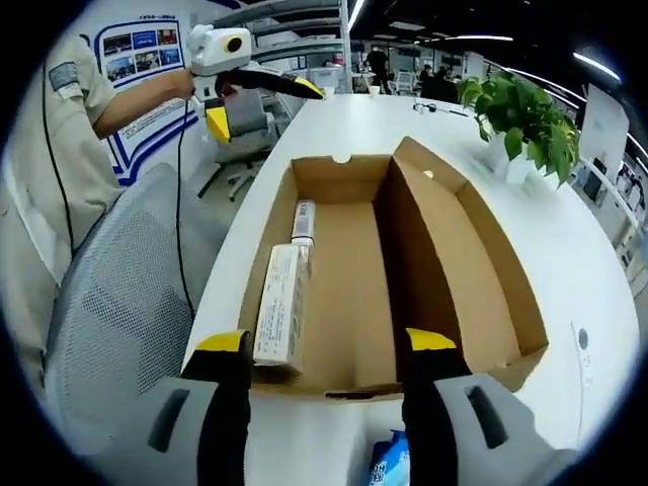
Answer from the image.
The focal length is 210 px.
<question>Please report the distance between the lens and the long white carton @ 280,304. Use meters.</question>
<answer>0.169</answer>
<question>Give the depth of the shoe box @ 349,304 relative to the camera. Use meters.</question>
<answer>0.228</answer>
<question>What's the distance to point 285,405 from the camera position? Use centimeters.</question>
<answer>15.7</answer>
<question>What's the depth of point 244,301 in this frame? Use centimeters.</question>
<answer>15.1</answer>
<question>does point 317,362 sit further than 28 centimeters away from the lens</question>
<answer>No.</answer>
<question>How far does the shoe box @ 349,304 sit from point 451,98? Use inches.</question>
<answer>111.5</answer>
